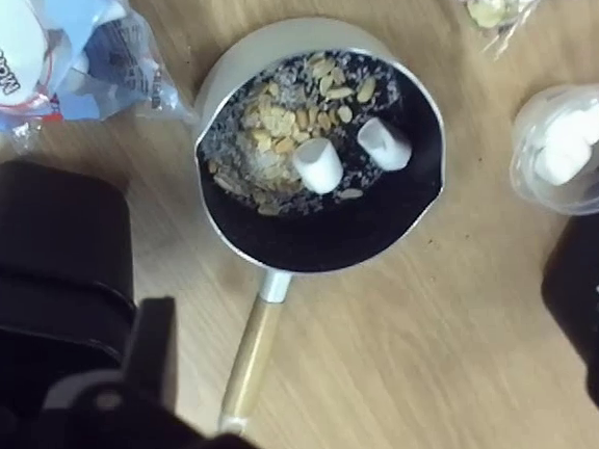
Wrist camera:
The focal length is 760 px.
Question: Report the depth value at pixel (452, 106). (Unit: mm) No need to be exact.
Answer: I'd estimate 577 mm.

Question: Between pixel (355, 32) and pixel (153, 251), which is at greater depth?
Answer: Pixel (153, 251) is deeper.

Question: Tell me the distance from the viewpoint to pixel (196, 379). (Unit: mm) No need to be exact.
Answer: 664 mm.

Question: is pixel (263, 322) nearer to camera compared to pixel (309, 419)
(yes/no)
Answer: Yes.

Question: At what distance from the camera does pixel (490, 258) appear? (Unit: mm) No need to be exact.
Answer: About 653 mm from the camera.

